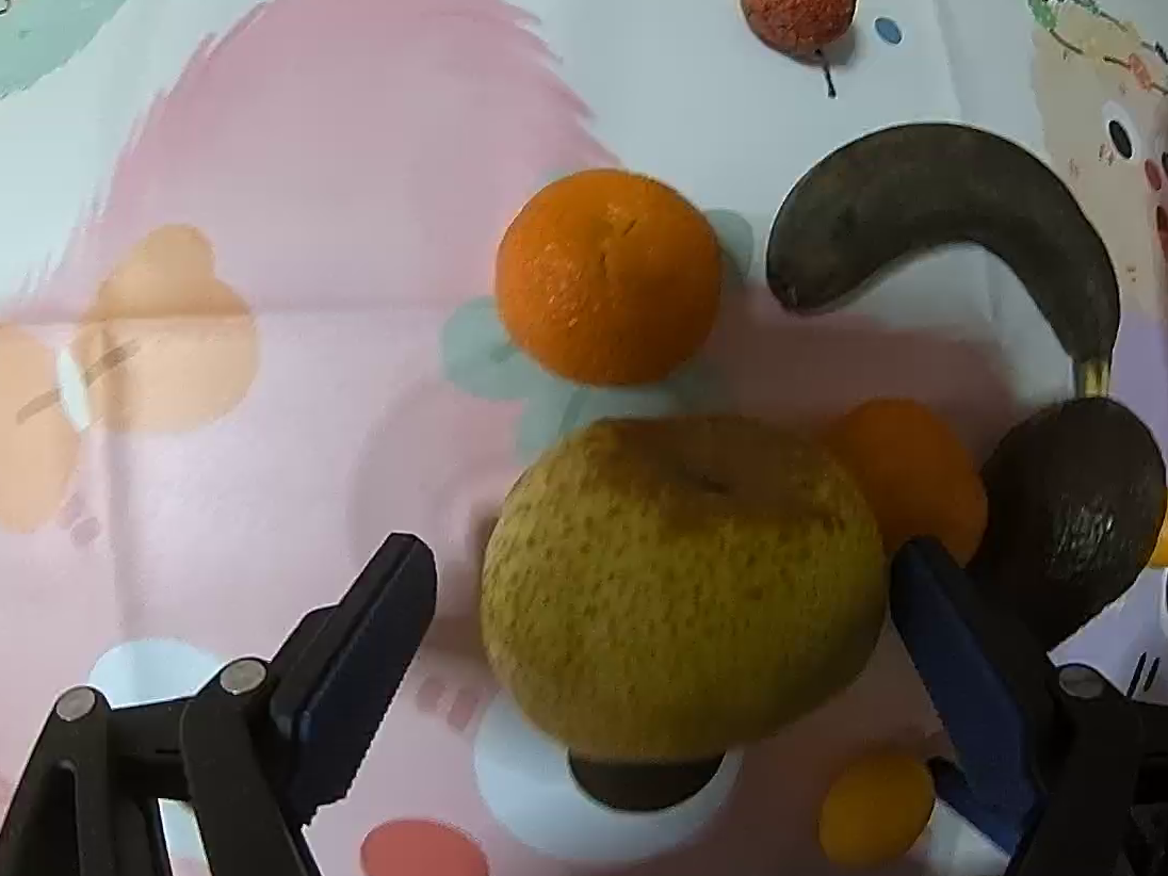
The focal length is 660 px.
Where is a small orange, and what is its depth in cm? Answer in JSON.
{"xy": [607, 265], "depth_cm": 11.3}
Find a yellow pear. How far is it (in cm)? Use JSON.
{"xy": [685, 582], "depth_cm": 8.5}
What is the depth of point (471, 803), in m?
0.131
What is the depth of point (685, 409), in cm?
15.3
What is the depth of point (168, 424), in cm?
12.0
